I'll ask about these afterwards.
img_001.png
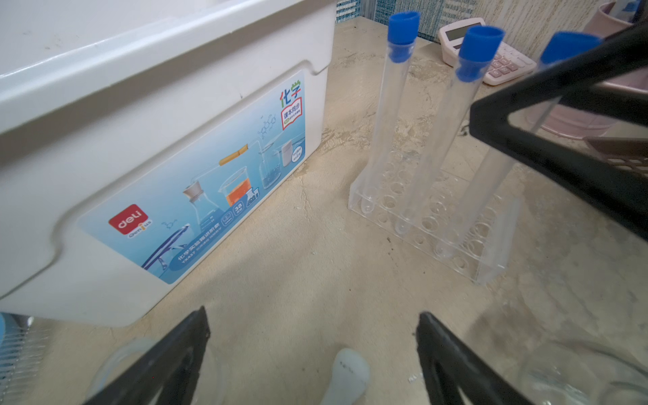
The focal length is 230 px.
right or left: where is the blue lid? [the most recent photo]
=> right
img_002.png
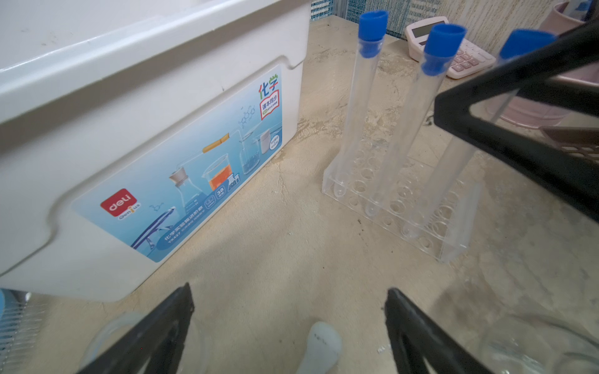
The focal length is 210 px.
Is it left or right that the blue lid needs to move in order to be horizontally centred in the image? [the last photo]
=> left
